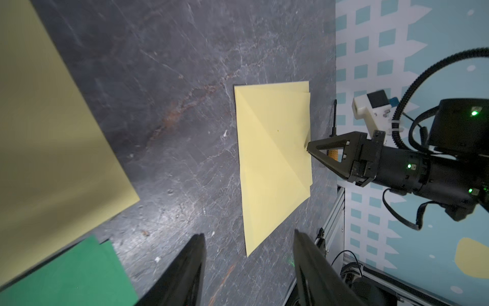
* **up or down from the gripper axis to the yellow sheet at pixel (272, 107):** up
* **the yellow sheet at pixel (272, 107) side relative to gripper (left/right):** right
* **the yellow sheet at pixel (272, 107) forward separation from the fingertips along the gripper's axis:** 0.166 metres
